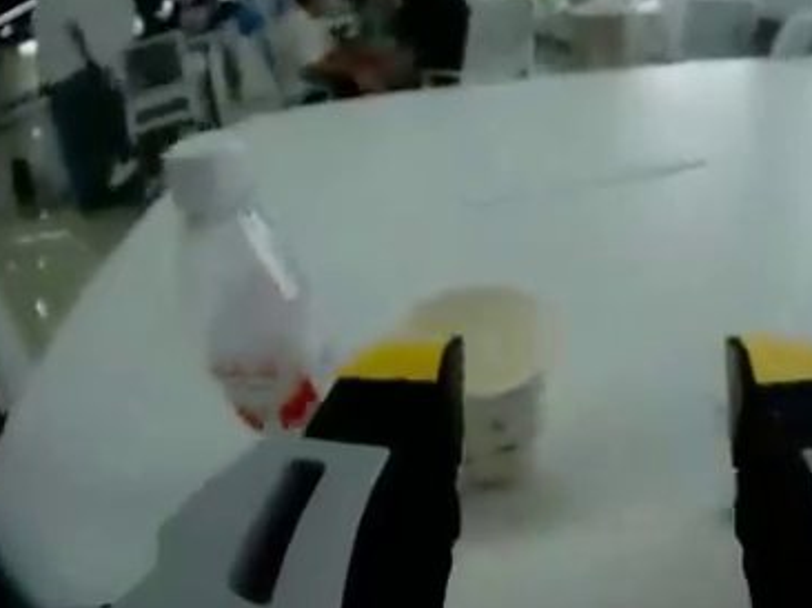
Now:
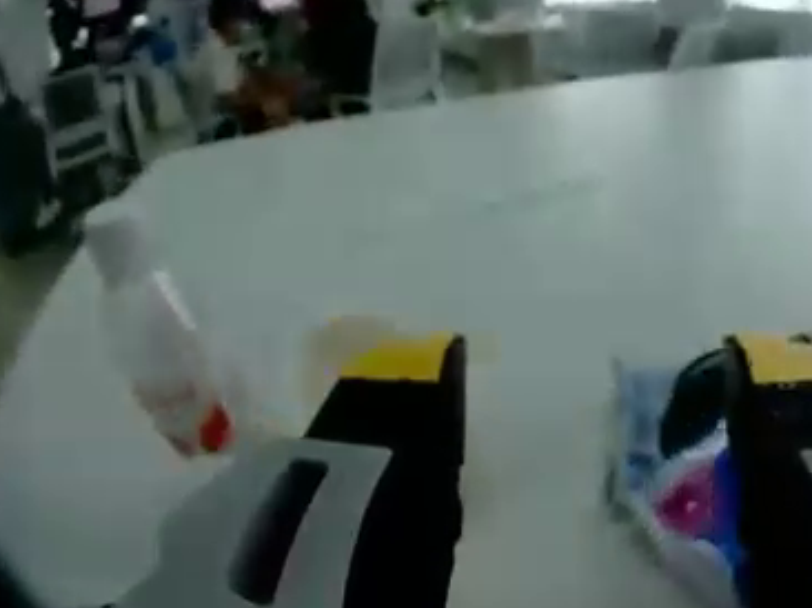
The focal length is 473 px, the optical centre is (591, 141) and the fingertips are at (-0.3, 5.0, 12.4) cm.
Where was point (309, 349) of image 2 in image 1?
[408, 321]
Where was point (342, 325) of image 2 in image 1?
[449, 296]
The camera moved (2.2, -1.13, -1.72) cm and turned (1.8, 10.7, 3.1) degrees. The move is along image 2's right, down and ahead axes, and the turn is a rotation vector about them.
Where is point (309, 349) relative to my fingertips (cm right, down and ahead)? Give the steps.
Match in image 1: (408, 321)
Lens distortion: too large to triangulate
Depth ≈ 18.9 cm
Right of the camera ≈ -14.2 cm
Down from the camera ≈ 10.4 cm
From the fingertips = (right, down, depth) − fingertips = (-14.2, 10.4, 18.9) − (-0.3, 5.0, 12.4) = (-13.9, 5.4, 6.5) cm
Between the fingers? no
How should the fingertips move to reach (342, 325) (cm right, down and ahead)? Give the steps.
Match in image 1: (449, 296)
Lens distortion: too large to triangulate
Depth ≈ 20.7 cm
Right of the camera ≈ -12.9 cm
Down from the camera ≈ 9.5 cm
From the fingertips = (right, down, depth) − fingertips = (-12.9, 9.5, 20.7) − (-0.3, 5.0, 12.4) = (-12.6, 4.5, 8.3) cm
Between the fingers? no
